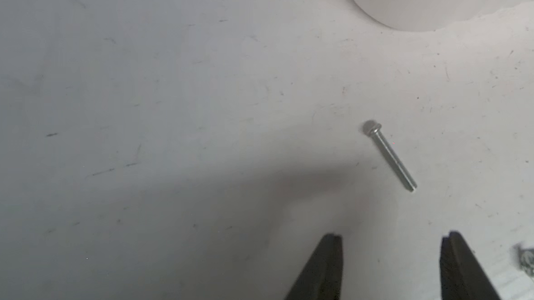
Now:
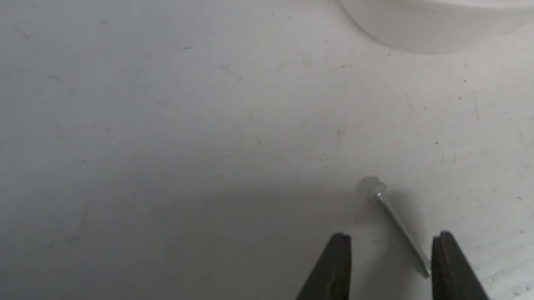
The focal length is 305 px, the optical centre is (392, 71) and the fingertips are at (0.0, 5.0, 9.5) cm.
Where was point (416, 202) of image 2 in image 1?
[403, 140]
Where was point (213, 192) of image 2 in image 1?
[245, 130]
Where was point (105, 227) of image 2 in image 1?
[155, 155]
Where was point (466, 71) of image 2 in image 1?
[439, 47]
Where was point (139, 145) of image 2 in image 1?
[182, 93]
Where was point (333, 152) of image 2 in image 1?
[340, 102]
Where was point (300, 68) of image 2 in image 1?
[312, 40]
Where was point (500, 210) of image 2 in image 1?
[465, 146]
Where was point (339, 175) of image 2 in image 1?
[345, 119]
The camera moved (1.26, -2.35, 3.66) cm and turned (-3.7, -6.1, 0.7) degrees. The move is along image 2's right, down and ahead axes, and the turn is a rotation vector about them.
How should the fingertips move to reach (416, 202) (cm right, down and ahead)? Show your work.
Match in image 1: (403, 140)
Lens distortion: small
Without the rotation = (403, 140) rotated by (3.7, 6.1, -0.7) degrees = (436, 120)
Parallax in y = 120 - 202 = -82 px
Pixels from centre = 120 - 71 = 49 px
Depth = (focal length * move down - pixels from centre * move ahead) / parallax = (305 * (-2.35) - 49 * 3.66) / (-82) = (-716.75 - 179.34) / (-82) = -896.09 / (-82) = 10.9 cm
Right of the camera: about 0.9 cm
Down from the camera: about 4.4 cm
From the fingertips = (right, down, depth) - fingertips = (0.9, 4.4, 10.9) - (0.0, 5.0, 9.5) = (0.9, -0.6, 1.4) cm
Is that point where the fingertips would close? no
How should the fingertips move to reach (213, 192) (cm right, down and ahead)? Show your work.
Match in image 1: (245, 130)
Lens distortion: small
Without the rotation = (245, 130) rotated by (3.7, 6.1, -0.7) degrees = (285, 109)
Parallax in y = 109 - 192 = -83 px
Pixels from centre = 109 - 71 = 38 px
Depth = (focal length * move down - pixels from centre * move ahead) / parallax = (305 * (-2.35) - 38 * 3.66) / (-83) = (-716.75 - 139.08) / (-83) = -855.83 / (-83) = 10.3 cm
Right of the camera: about -6.1 cm
Down from the camera: about 3.8 cm
From the fingertips = (right, down, depth) - fingertips = (-6.1, 3.8, 10.3) - (0.0, 5.0, 9.5) = (-6.1, -1.2, 0.8) cm
Is that point where the fingertips would close? no
